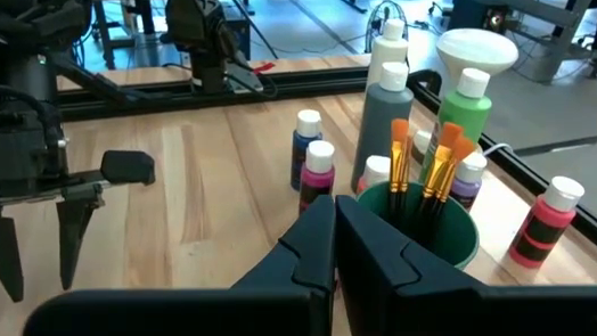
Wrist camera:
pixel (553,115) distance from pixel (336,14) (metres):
2.38
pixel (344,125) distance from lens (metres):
0.59
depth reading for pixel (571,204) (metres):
0.33
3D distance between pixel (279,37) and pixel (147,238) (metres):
3.09
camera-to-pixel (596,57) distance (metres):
2.97
